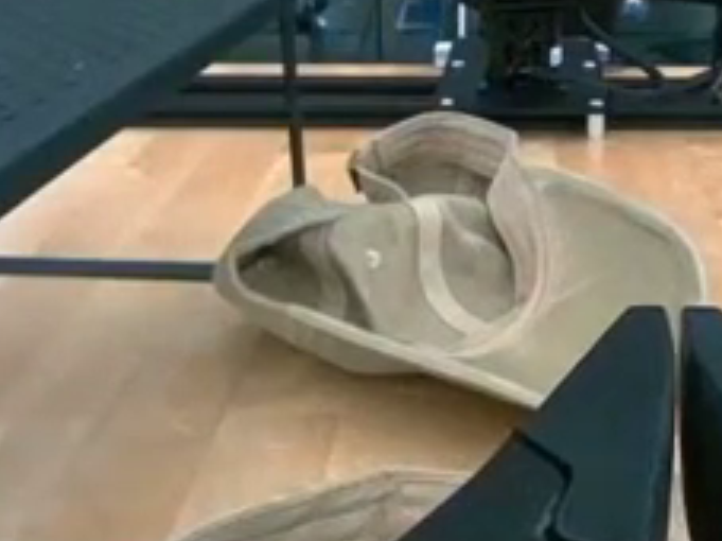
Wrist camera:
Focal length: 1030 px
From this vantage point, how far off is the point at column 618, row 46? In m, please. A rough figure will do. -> 0.76 m.
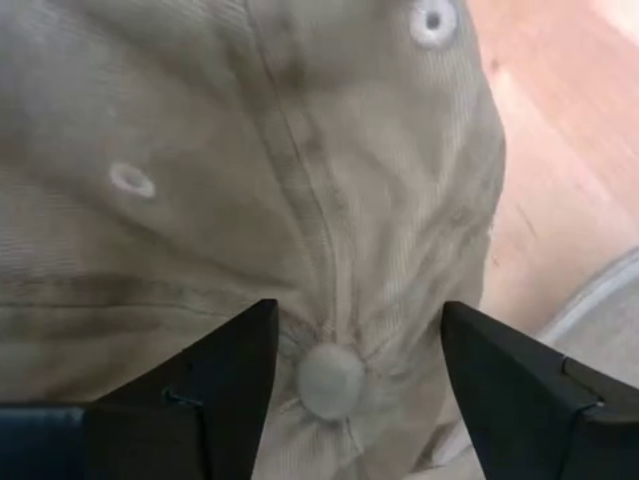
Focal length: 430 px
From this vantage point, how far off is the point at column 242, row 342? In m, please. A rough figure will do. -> 0.08 m.
